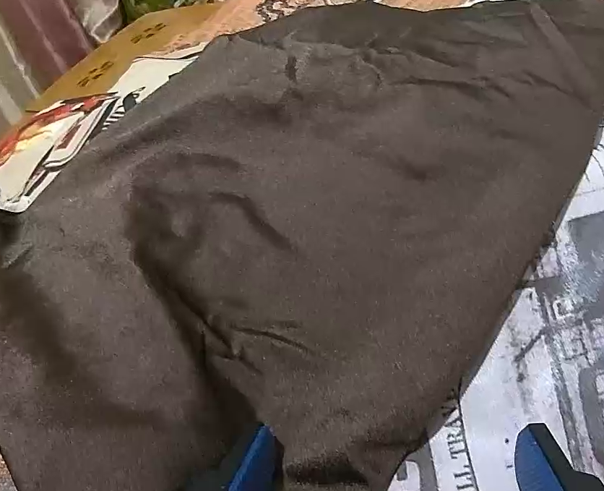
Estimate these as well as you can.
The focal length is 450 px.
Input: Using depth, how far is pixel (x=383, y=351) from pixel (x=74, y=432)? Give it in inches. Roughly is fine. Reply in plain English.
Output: Pixel (x=383, y=351) and pixel (x=74, y=432) sit about 4 in from each other.
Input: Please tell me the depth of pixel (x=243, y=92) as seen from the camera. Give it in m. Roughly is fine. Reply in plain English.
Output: Pixel (x=243, y=92) appears at a camera distance of 0.21 m.
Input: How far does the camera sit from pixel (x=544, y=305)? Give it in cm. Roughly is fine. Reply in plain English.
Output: Pixel (x=544, y=305) has a depth from the camera of 12 cm.
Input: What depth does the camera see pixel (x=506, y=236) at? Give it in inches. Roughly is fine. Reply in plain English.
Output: In this image, the depth of pixel (x=506, y=236) is roughly 5 in.
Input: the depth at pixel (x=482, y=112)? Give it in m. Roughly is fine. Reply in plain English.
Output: Pixel (x=482, y=112) appears at a camera distance of 0.15 m.
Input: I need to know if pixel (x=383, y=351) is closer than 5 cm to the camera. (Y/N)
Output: N.
